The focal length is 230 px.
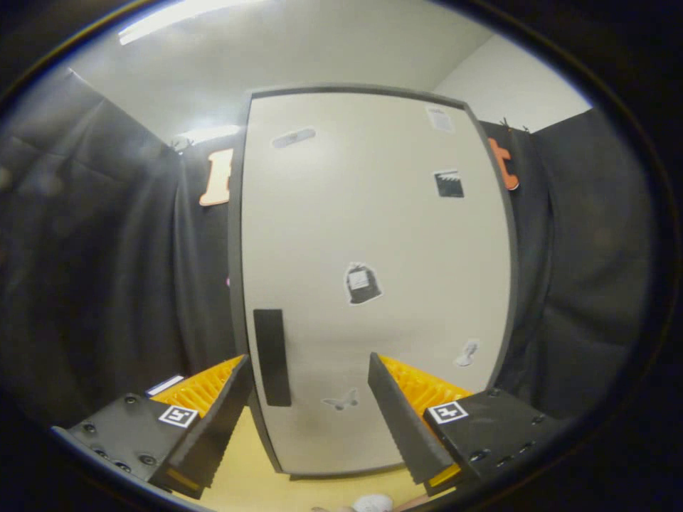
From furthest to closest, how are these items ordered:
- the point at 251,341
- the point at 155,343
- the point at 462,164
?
the point at 155,343
the point at 462,164
the point at 251,341

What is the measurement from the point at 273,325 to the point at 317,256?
0.096 meters

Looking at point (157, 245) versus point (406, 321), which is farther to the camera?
point (157, 245)

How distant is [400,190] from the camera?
25.9 centimetres

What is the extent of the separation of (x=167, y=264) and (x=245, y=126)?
0.788m

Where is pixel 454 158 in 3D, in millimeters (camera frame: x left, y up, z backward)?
(-160, 155, -271)

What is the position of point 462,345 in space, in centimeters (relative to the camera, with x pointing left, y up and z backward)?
(-15.9, -12.8, -25.0)

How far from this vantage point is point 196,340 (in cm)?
73.2

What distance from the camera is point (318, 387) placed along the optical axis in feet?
0.761

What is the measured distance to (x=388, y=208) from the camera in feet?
0.838

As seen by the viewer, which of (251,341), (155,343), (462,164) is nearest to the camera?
(251,341)

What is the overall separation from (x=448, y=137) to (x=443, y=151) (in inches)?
1.47

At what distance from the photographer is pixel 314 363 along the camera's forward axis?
0.234 meters

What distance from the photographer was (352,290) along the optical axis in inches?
9.62

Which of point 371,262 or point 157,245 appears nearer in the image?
point 371,262

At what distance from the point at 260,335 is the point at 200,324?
2.361 feet

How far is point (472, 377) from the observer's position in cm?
24.8

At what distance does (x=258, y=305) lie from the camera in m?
0.231

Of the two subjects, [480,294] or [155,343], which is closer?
[480,294]

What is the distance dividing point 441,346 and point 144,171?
1126 millimetres

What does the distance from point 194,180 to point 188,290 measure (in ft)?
1.834

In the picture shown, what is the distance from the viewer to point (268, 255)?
23.9 centimetres

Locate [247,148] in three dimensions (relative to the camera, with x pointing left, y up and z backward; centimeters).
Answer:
(11.4, 15.7, -24.8)
